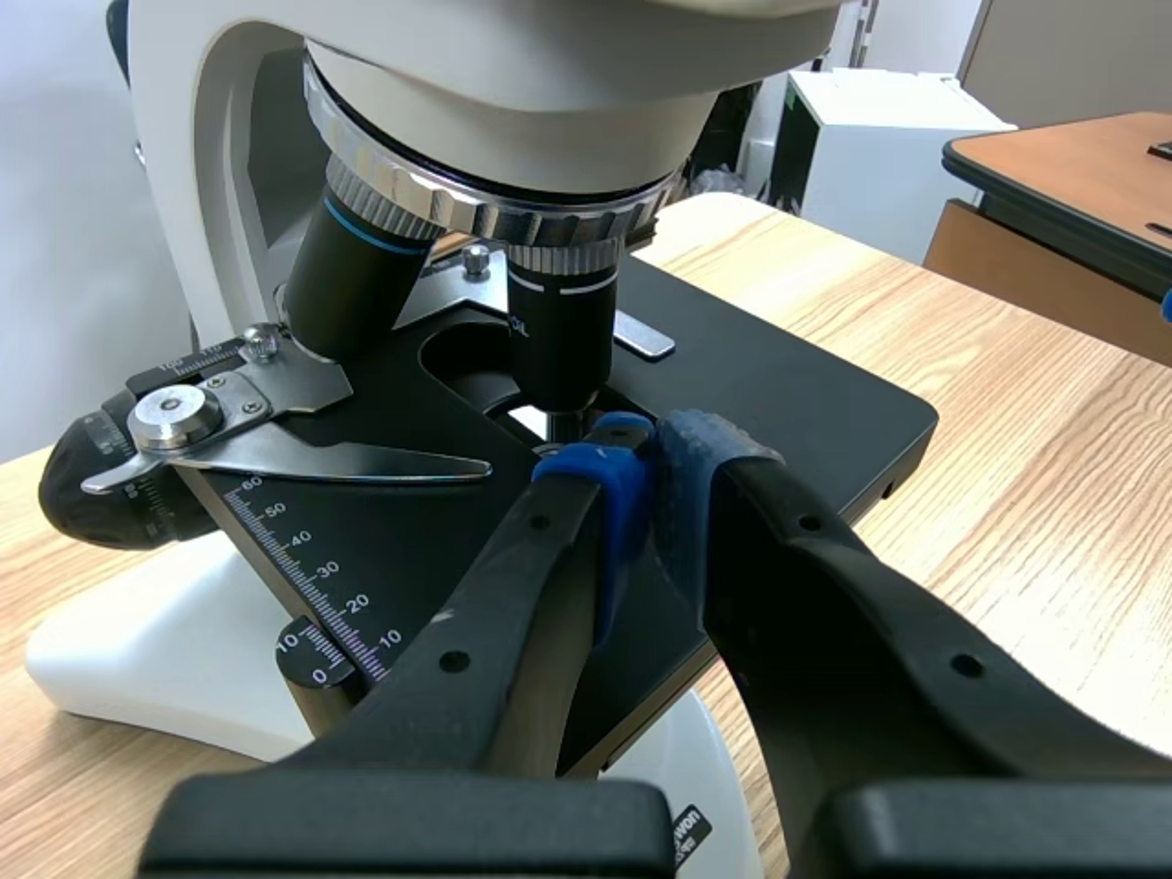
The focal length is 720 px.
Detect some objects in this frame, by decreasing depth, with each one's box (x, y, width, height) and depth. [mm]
1. white cabinet: [769, 70, 244, 194], 1609 mm
2. brown desk: [925, 114, 247, 250], 758 mm
3. brown desk: [0, 194, 1172, 685], 408 mm
4. white microscope: [27, 0, 814, 877], 92 mm

